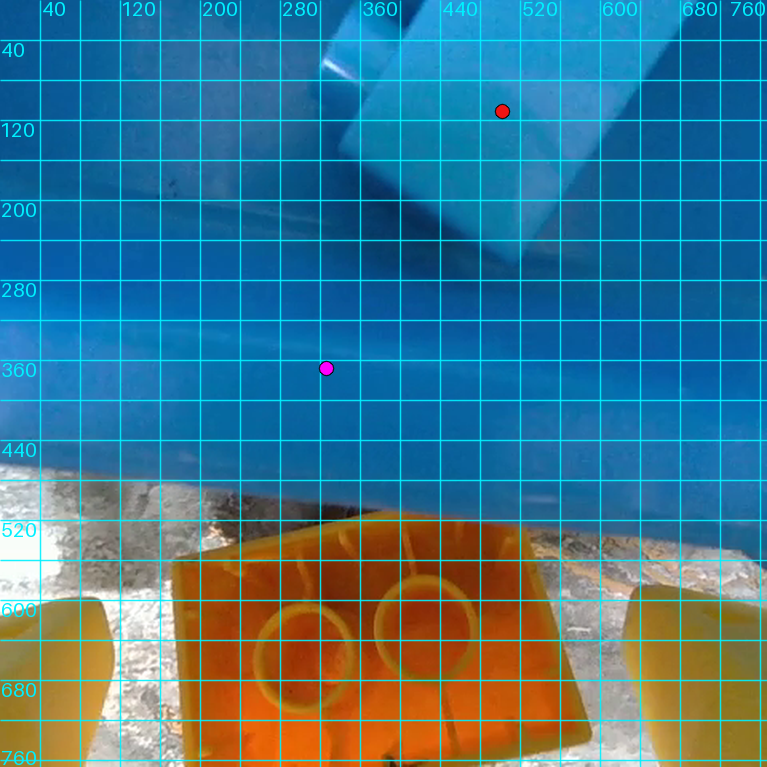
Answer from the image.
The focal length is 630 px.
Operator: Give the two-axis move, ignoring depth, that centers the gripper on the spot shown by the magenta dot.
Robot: Left 3mm / up 56mm.
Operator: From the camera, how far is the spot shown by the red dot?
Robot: 53mm.
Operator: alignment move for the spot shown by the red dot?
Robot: Right 11mm / up 70mm.
